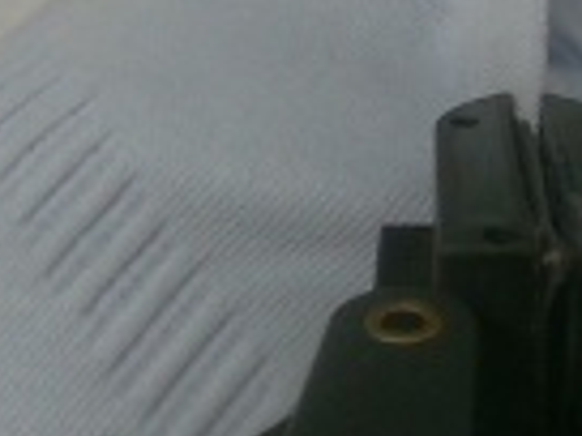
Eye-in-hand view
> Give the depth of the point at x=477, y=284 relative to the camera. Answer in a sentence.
I'd estimate 77 mm.
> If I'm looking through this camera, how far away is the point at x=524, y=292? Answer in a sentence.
It's roughly 77 mm from the lens.
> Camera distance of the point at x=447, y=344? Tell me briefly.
69 mm or so.
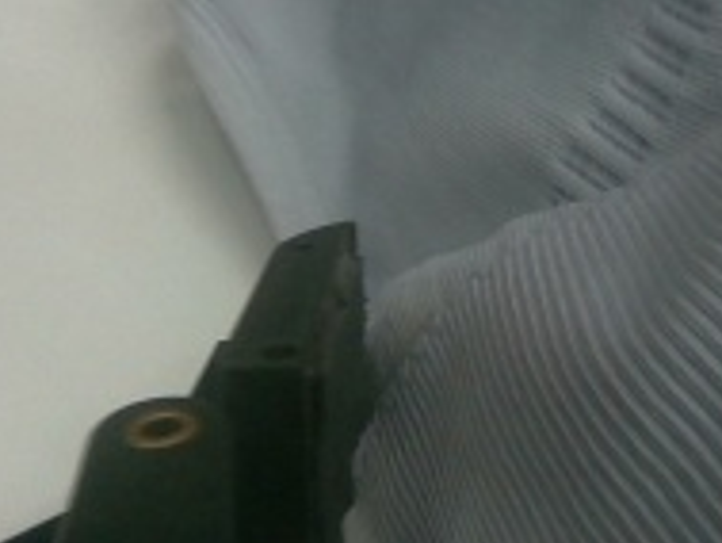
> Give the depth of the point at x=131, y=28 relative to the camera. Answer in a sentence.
I'd estimate 248 mm.
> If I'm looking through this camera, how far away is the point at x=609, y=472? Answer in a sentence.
It's roughly 71 mm from the lens.
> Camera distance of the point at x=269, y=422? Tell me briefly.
78 mm or so.
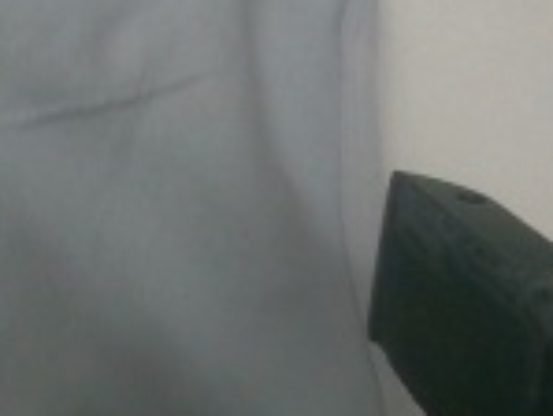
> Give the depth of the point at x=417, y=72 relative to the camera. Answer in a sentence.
I'd estimate 210 mm.
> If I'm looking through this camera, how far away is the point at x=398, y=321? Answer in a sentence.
It's roughly 95 mm from the lens.
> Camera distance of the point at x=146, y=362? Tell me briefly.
140 mm or so.
